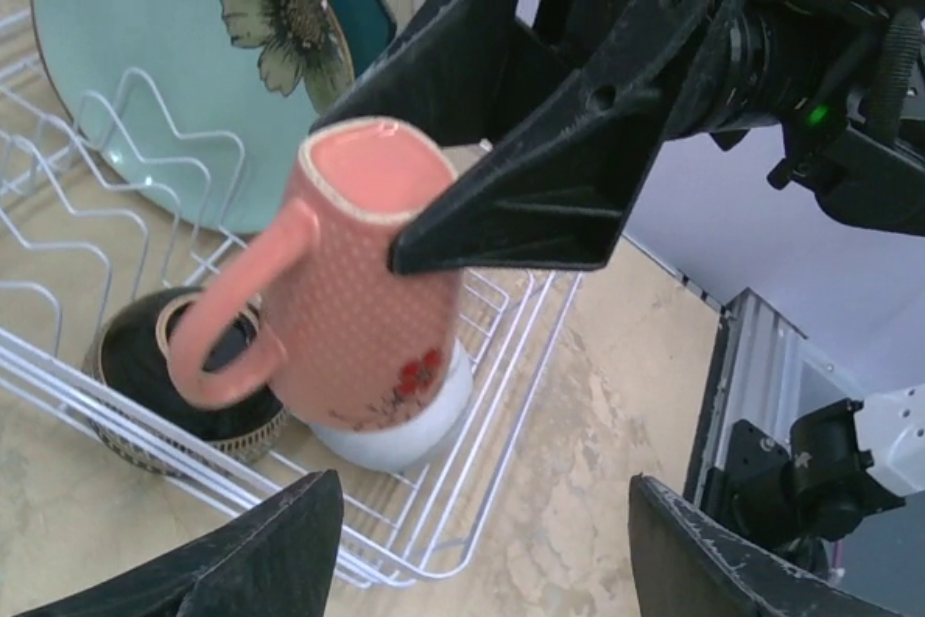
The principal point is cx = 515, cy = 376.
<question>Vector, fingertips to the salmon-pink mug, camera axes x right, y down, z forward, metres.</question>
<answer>(-0.051, -0.032, 0.086)</answer>
